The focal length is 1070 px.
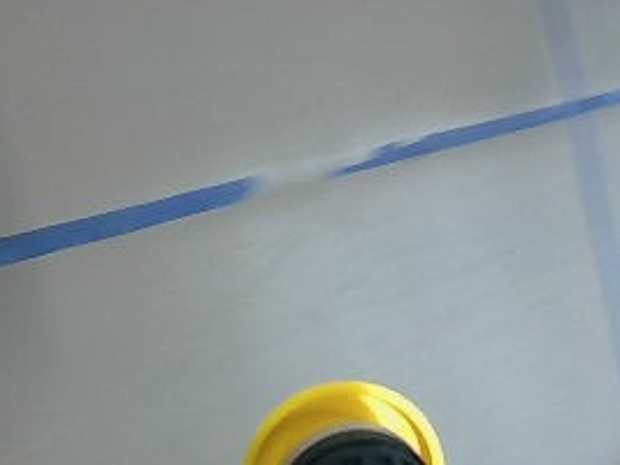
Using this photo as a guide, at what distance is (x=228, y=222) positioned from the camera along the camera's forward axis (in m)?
0.522

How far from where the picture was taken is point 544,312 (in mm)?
737

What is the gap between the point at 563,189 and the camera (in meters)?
0.783

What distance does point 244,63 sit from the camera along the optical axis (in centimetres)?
54.6

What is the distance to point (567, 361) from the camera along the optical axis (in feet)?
2.470

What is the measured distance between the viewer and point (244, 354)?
1.698ft

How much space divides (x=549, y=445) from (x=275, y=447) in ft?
1.807

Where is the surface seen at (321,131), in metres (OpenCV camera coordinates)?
(0.006, -0.055, 0.585)

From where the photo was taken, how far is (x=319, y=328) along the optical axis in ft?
1.841

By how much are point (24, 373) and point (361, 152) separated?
0.824 ft

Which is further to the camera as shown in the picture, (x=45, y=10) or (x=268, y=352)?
(x=268, y=352)

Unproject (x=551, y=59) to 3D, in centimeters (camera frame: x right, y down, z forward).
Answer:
(18.1, -13.0, 79.8)

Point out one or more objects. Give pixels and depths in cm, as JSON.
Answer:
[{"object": "cap", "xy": [335, 442], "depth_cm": 19.3}]

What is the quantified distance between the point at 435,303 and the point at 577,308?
0.576ft

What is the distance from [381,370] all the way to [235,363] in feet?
0.370

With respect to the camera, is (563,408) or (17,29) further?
(563,408)

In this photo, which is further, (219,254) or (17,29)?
(219,254)

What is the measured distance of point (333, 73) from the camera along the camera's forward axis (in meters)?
0.600
